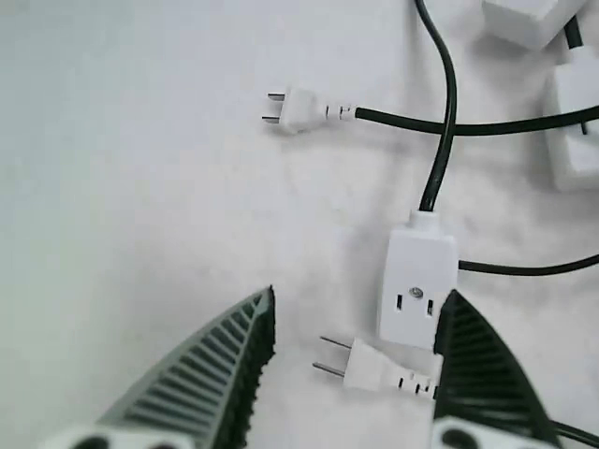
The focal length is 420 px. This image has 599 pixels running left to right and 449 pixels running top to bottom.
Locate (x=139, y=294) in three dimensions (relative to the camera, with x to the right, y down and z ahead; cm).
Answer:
(-7.5, 3.7, 21.2)

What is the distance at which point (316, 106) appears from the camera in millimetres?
189

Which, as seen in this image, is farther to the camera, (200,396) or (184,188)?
(184,188)

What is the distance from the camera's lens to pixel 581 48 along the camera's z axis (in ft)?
0.51

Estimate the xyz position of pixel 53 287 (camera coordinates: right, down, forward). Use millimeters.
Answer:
(-126, 36, 228)

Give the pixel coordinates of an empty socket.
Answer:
(416, 285)

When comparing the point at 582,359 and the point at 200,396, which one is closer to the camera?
the point at 200,396

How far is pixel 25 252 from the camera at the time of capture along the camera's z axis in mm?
235

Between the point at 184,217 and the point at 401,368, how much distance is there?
119 millimetres

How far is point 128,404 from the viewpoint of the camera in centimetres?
8.5

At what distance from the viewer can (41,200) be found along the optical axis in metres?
0.23

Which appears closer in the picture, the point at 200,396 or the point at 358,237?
the point at 200,396

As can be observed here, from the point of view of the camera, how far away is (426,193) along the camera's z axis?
15.7 cm

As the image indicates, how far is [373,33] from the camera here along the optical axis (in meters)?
0.19

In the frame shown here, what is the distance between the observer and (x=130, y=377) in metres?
0.21

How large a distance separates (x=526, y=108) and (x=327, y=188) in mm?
85

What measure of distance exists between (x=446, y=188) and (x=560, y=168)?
0.129ft

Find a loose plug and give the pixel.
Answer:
(374,368)

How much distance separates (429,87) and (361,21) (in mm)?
43
